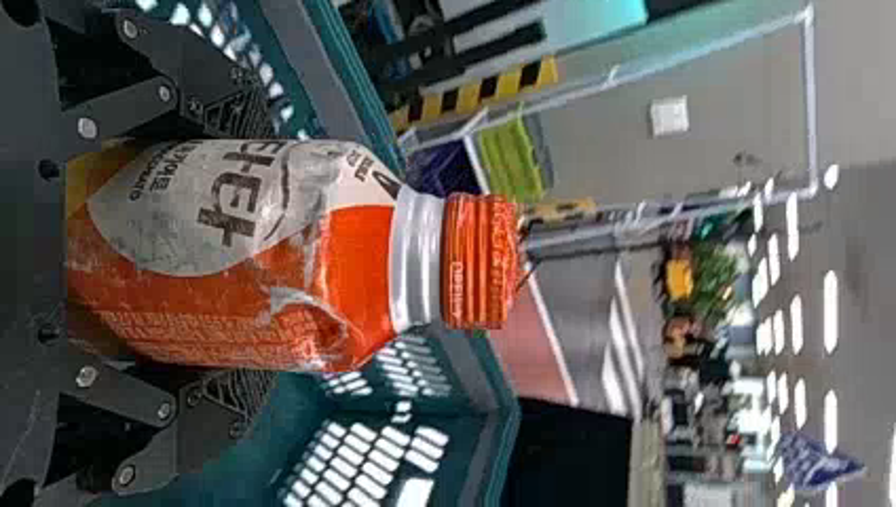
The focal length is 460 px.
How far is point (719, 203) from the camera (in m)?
1.642
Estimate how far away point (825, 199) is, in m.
3.847
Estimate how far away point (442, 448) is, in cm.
42.6
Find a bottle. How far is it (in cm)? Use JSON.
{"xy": [263, 256], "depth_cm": 10.9}
